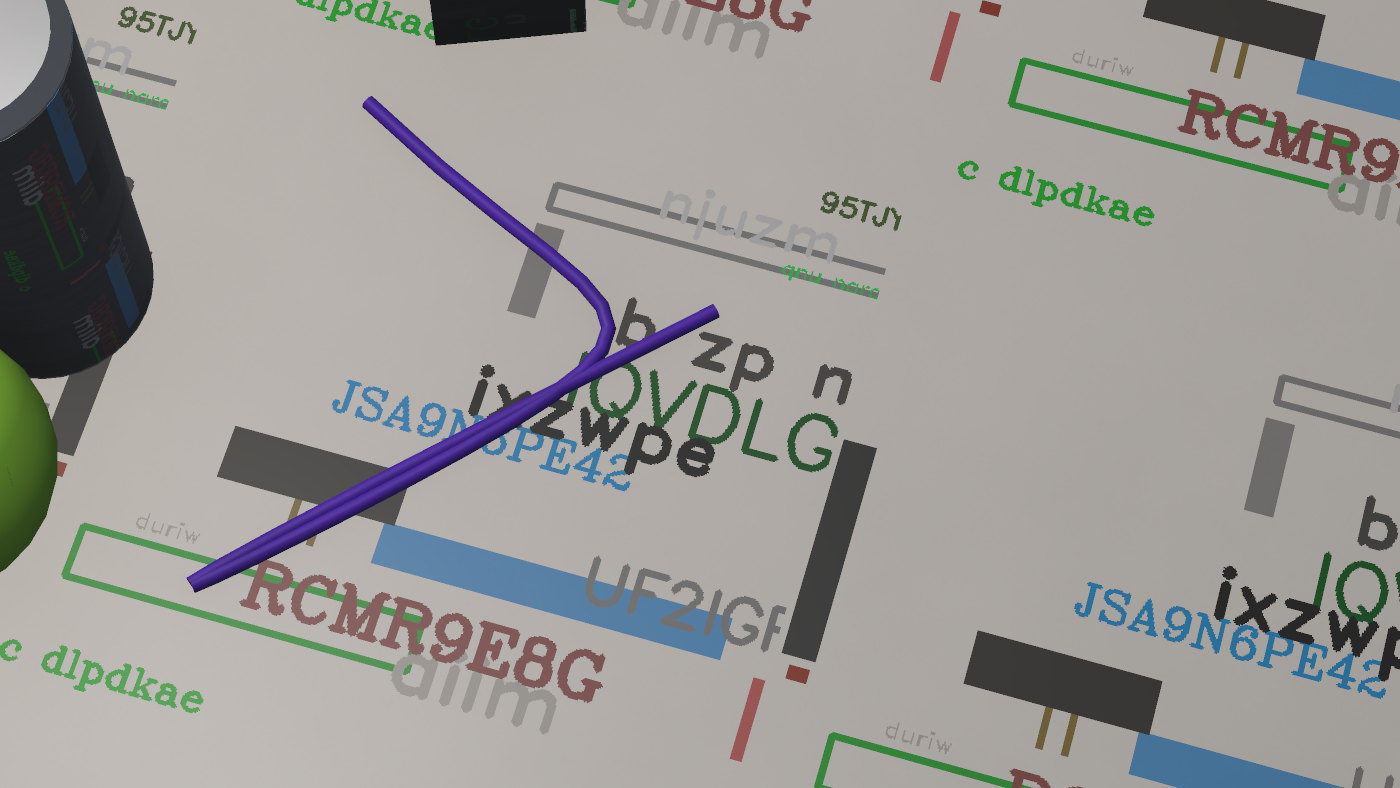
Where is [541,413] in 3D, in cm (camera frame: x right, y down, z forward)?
(-4.0, 0.5, 82.8)

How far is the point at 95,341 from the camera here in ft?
2.68

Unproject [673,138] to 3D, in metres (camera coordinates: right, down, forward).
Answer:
(-0.007, -0.066, 0.858)

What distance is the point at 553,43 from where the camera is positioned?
34.18 inches

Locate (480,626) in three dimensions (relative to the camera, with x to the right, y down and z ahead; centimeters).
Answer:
(-5.3, 5.7, 80.7)

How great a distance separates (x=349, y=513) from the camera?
814 millimetres

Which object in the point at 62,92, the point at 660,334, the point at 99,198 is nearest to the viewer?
the point at 62,92

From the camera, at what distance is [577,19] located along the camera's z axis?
0.86 m

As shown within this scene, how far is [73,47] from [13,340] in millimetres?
108

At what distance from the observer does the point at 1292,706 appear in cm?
80.2

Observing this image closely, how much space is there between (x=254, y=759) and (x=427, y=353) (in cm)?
11.3

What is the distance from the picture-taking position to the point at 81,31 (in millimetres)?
868

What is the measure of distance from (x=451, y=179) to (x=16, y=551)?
14.9 centimetres

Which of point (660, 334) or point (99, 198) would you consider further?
point (660, 334)

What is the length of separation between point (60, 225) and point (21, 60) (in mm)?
55

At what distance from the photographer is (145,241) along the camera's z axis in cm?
82.5

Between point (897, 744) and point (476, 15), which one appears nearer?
point (897, 744)

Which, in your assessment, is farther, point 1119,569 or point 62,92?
point 1119,569

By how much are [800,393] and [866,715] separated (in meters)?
0.09

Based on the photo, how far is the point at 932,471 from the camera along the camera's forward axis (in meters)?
0.82

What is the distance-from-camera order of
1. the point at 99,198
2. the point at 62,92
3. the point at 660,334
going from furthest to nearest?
the point at 660,334
the point at 99,198
the point at 62,92

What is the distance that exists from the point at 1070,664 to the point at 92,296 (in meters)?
0.25

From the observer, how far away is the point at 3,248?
75.5 cm
